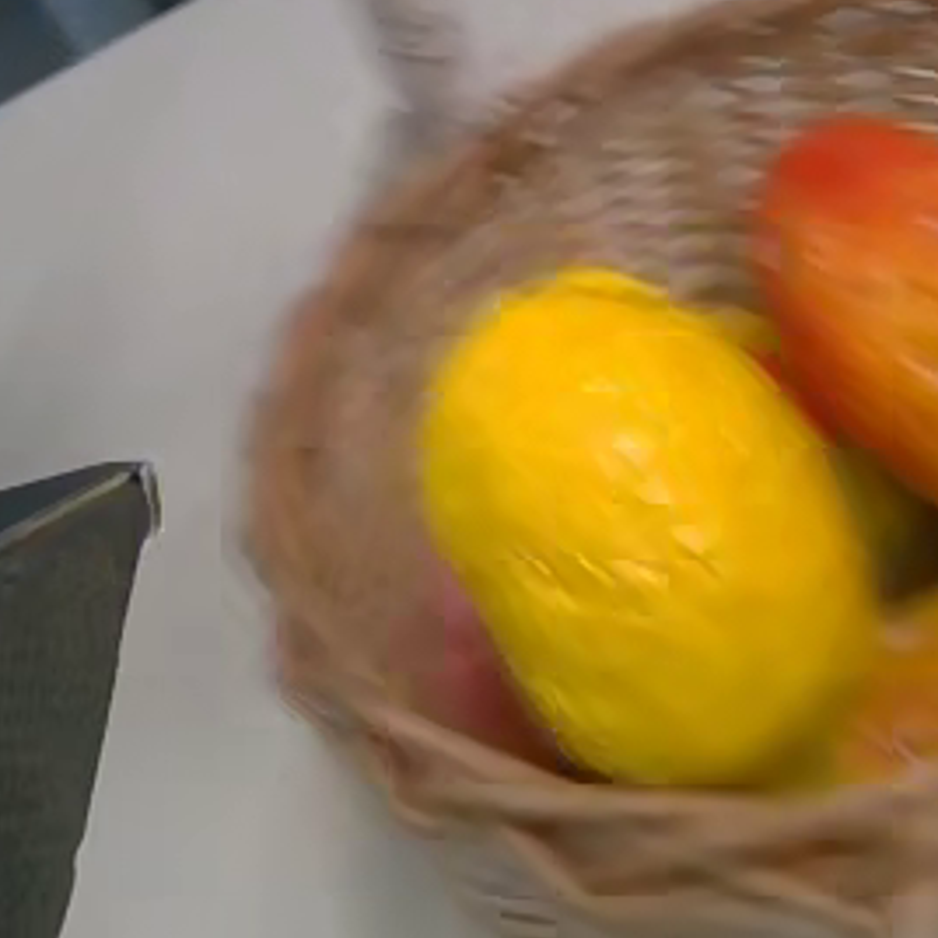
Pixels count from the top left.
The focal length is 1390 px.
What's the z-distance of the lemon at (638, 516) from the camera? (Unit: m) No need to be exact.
0.19 metres
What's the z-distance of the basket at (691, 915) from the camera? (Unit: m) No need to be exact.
0.15 metres
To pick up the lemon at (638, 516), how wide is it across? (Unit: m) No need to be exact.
0.06 metres
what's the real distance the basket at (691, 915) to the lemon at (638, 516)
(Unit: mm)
55 millimetres
